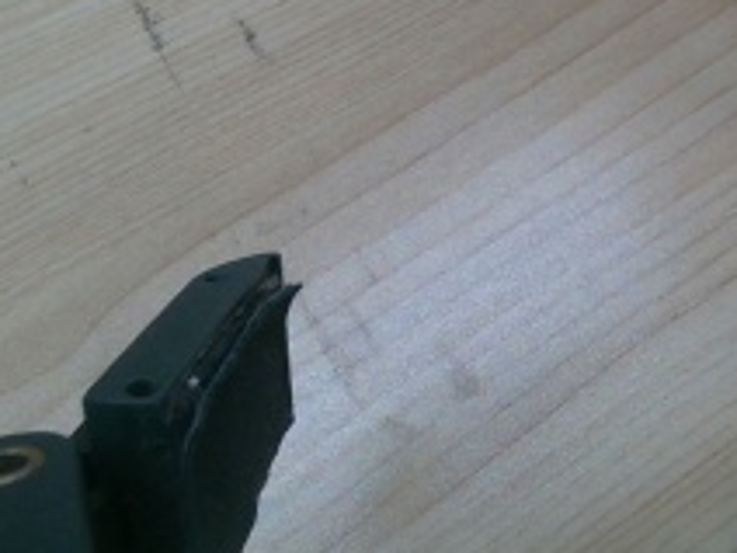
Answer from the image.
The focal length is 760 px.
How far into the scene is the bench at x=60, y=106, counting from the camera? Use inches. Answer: 7.6in, roughly.
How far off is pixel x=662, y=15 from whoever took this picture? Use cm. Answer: 17.8cm from the camera.
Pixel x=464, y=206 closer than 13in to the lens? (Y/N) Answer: Y
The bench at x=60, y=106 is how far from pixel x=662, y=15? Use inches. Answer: They're about 5.9in apart.
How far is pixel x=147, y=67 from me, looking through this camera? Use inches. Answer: The depth is 7.6in.
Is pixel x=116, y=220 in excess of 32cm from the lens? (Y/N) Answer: N
